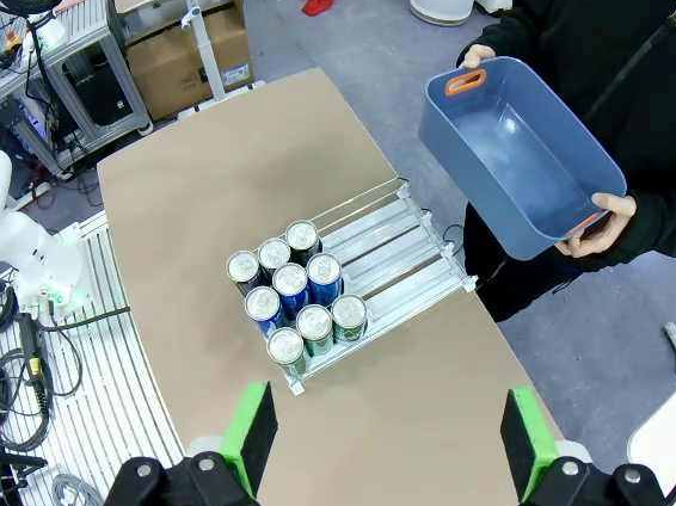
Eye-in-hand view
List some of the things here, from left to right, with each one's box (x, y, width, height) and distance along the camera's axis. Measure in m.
1. brown cardboard box: [127, 1, 127, 118], 1.654 m
2. metal beverage can: [227, 251, 39, 45], 0.637 m
3. metal beverage can: [245, 286, 42, 53], 0.601 m
4. metal beverage can: [258, 237, 33, 41], 0.650 m
5. metal beverage can: [268, 327, 39, 50], 0.584 m
6. metal beverage can: [272, 263, 36, 58], 0.619 m
7. metal beverage can: [285, 221, 37, 45], 0.665 m
8. white metal rack: [285, 178, 190, 217], 0.796 m
9. metal beverage can: [296, 304, 38, 53], 0.599 m
10. metal beverage can: [307, 253, 36, 55], 0.630 m
11. metal beverage can: [332, 295, 36, 48], 0.612 m

